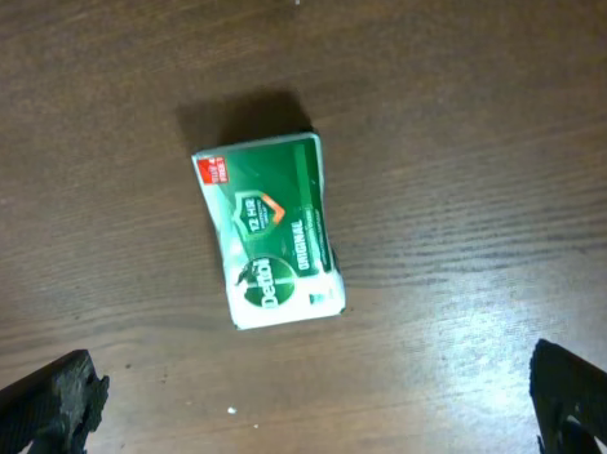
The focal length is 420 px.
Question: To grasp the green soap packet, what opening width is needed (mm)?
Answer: 48

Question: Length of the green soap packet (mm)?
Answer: 86

